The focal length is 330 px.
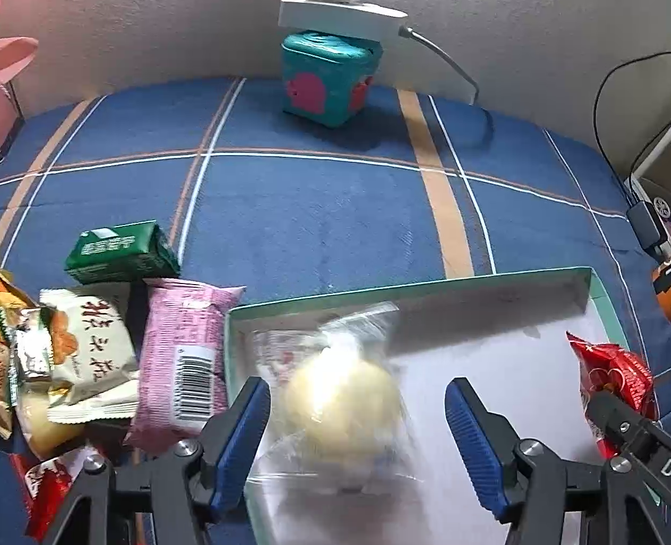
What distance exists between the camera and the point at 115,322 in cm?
16.6

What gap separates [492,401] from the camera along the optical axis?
0.186 m

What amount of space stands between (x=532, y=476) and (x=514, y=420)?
0.501 ft

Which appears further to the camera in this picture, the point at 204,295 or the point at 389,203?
the point at 389,203

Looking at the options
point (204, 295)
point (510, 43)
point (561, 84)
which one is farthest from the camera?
point (561, 84)

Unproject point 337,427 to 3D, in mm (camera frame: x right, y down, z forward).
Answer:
(0, 65, 129)

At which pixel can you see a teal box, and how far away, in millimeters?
(327, 78), 259 millimeters

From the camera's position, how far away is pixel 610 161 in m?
0.432

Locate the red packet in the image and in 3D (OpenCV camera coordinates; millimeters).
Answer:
[610,370], at (145, 49, 125)

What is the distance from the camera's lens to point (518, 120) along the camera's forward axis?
0.400 meters

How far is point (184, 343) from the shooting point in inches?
5.95

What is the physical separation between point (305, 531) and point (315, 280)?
0.154 m

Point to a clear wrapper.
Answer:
(341, 408)

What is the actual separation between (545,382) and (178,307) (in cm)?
24.8

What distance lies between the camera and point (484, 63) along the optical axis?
33.6 centimetres

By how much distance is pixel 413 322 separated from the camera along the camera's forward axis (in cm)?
20.7

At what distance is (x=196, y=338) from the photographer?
155mm

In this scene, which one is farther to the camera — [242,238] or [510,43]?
[510,43]

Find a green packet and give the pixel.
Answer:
(121,252)

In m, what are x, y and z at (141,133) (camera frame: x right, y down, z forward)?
(-0.201, -0.146, 0.277)

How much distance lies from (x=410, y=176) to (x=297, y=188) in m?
0.102
